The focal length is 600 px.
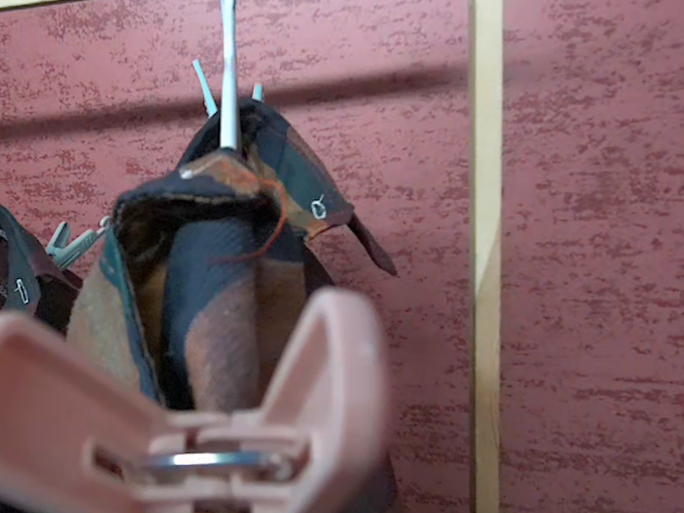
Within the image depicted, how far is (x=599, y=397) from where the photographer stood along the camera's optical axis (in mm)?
503

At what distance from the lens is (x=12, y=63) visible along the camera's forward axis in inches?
19.96

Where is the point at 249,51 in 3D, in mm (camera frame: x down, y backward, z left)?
(-154, -481, 77)

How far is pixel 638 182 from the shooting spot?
0.472m

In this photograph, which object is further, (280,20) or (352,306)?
(280,20)

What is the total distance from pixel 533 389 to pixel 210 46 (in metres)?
0.360

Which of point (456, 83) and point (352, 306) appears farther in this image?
point (456, 83)

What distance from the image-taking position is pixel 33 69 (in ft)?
1.659

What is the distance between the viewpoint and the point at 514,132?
474mm

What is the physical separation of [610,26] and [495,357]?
0.244 metres

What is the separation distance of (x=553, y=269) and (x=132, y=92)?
36.2 centimetres

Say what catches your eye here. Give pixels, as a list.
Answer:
- pink clothespin [17, 423]

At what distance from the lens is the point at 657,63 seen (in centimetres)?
45.6

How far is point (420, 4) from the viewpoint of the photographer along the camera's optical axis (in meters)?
0.462

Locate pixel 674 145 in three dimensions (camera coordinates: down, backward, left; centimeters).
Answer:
(-7.0, -46.5, -21.7)

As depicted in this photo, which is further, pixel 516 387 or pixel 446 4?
pixel 516 387

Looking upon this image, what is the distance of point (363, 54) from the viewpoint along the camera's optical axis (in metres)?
0.473

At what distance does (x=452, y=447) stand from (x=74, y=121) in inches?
16.54
